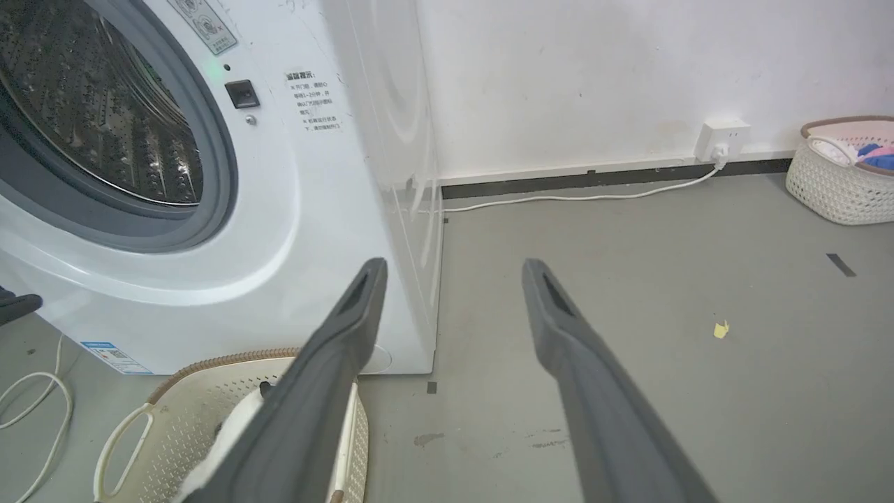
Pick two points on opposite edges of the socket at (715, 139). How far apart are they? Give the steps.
Actual size ≈ 11.7 cm
Opposite edges: (697, 141), (749, 138)
Size in the image = √((749 − 697)² + (141 − 138)²) = 52 px
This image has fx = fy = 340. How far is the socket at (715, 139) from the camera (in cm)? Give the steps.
Depth = focal length × actual size ÷ size in the image = 340 × 11.7 ÷ 52 = 76.5 cm
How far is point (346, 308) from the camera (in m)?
0.088
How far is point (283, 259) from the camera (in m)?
0.391
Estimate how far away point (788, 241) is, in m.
0.699
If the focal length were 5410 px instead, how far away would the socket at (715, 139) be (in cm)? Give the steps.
Depth = focal length × actual size ÷ size in the image = 5410 × 11.7 ÷ 52 = 1217.2 cm
